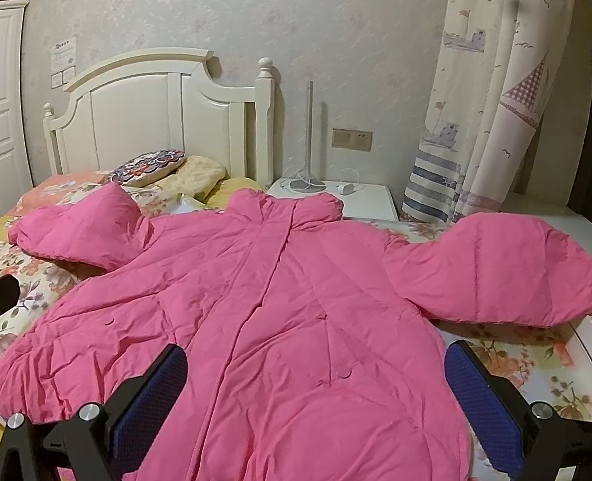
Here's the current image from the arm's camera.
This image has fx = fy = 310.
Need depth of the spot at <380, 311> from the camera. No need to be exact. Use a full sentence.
The spot at <380, 311> has a depth from the camera of 39 centimetres.
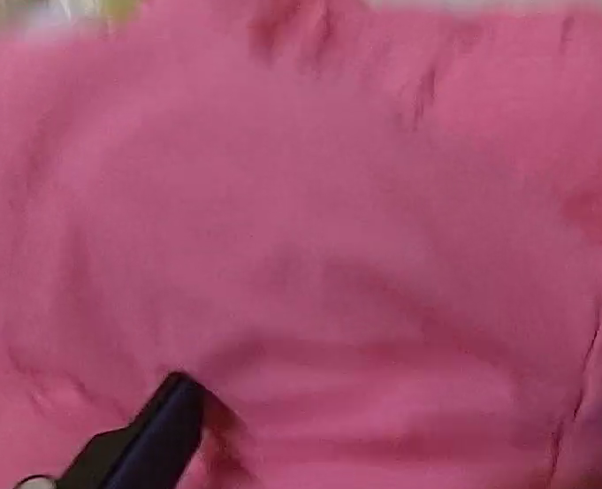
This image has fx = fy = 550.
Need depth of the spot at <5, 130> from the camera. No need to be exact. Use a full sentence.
The spot at <5, 130> has a depth from the camera of 13 centimetres.
